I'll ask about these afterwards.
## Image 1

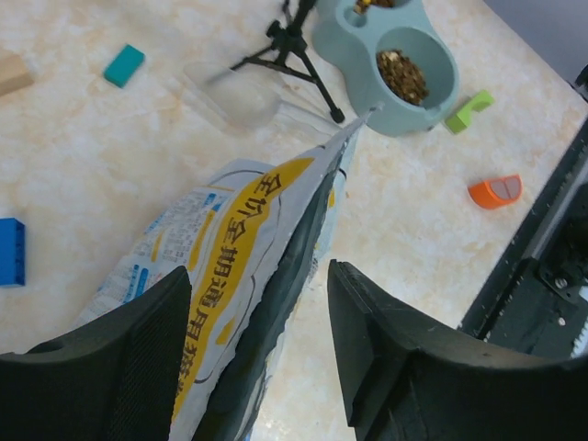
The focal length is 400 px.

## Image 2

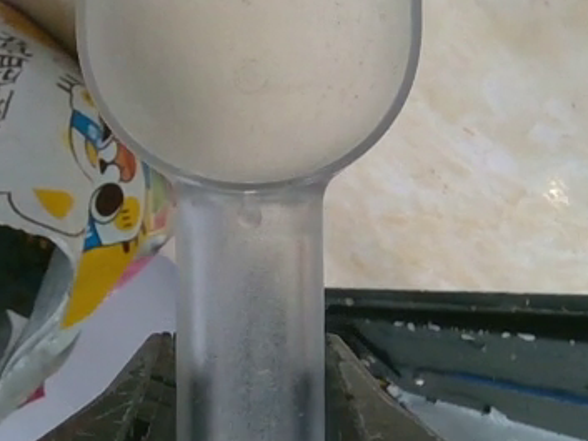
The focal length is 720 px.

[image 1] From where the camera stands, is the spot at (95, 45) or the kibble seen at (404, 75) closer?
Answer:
The nearer to the camera, of the spot at (95, 45) and the kibble seen at (404, 75), is the spot at (95, 45).
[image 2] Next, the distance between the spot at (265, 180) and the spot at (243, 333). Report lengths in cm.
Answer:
Between the spot at (265, 180) and the spot at (243, 333), the distance is 2.5 cm.
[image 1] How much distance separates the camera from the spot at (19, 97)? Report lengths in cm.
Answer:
In camera coordinates, the spot at (19, 97) has a depth of 41.6 cm.
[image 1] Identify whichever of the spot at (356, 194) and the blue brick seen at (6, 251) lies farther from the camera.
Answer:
Given the spot at (356, 194) and the blue brick seen at (6, 251), the farther one from the lens is the spot at (356, 194).
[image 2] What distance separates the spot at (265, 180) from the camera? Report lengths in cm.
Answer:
The camera is separated from the spot at (265, 180) by 11.4 cm.
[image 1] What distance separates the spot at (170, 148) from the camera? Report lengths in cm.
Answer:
In camera coordinates, the spot at (170, 148) has a depth of 45.9 cm.
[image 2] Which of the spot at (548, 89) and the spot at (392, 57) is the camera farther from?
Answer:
From the camera's viewpoint, the farther of the spot at (548, 89) and the spot at (392, 57) is the spot at (548, 89).
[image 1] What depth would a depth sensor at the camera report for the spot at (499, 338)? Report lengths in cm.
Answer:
The depth of the spot at (499, 338) is 53.9 cm.
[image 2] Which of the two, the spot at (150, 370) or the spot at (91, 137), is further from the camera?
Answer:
Of the spot at (150, 370) and the spot at (91, 137), the camera is farther from the spot at (91, 137).
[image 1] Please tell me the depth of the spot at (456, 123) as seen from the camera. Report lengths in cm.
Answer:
The depth of the spot at (456, 123) is 59.0 cm.
